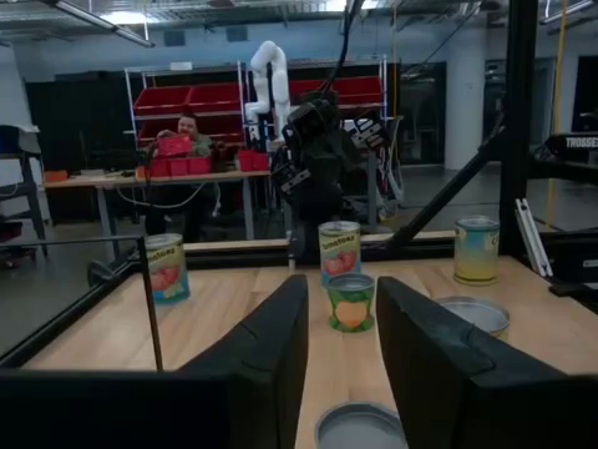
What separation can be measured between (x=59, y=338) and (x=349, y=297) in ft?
1.31

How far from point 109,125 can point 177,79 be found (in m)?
0.84

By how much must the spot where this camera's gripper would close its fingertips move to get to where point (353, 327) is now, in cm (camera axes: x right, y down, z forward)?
(5.5, 10.9, 39.6)

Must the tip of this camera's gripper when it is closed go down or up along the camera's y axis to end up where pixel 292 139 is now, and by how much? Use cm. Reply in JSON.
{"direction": "up", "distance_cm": 14.7}

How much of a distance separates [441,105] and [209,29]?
2.99m

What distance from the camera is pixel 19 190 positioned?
11.778 feet

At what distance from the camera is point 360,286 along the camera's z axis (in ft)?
1.71

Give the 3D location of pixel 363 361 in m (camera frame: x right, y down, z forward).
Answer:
(0.073, 0.154, 0.452)

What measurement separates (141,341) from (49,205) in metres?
4.15

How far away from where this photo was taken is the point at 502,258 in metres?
0.74

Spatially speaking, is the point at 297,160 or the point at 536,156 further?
the point at 536,156

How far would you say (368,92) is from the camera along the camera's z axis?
350.0cm

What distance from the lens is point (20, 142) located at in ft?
11.28

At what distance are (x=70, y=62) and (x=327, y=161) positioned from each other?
17.985ft

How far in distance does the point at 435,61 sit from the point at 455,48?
0.29 metres

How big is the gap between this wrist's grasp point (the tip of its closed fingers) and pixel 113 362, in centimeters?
46.9

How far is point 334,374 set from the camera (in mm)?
433

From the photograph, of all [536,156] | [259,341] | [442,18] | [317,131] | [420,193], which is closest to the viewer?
[259,341]

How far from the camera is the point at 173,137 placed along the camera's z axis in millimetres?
3132

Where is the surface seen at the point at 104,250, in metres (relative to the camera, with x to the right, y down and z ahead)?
(-1.822, 0.241, 3.825)

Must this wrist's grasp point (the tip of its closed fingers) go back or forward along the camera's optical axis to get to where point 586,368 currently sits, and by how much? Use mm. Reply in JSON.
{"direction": "forward", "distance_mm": 298}

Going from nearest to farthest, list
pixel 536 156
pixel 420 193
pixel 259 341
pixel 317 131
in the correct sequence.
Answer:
1. pixel 259 341
2. pixel 317 131
3. pixel 536 156
4. pixel 420 193

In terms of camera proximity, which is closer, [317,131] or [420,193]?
[317,131]

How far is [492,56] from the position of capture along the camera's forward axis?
485.7cm

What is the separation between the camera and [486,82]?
192.49 inches

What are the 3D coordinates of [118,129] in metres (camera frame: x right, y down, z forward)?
(-1.815, -0.962, 4.134)

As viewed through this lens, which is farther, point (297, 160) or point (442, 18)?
point (442, 18)
